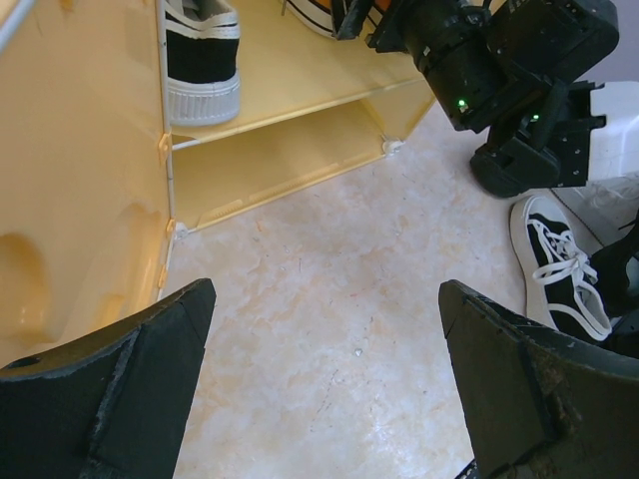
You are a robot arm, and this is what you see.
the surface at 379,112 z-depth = 58.3 centimetres
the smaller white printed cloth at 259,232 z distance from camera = not in view
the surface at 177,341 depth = 11.8 centimetres
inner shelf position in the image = 301,84
